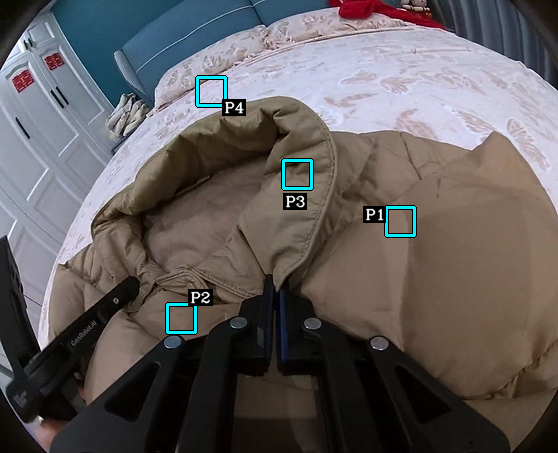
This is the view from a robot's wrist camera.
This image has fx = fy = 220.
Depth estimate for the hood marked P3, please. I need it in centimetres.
around 11.0 cm
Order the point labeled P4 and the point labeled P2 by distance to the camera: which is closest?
the point labeled P2
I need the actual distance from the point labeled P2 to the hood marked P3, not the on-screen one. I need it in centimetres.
around 10.4 cm
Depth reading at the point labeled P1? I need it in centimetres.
around 9.3 cm
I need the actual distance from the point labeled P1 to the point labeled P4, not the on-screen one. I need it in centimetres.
around 69.1 cm
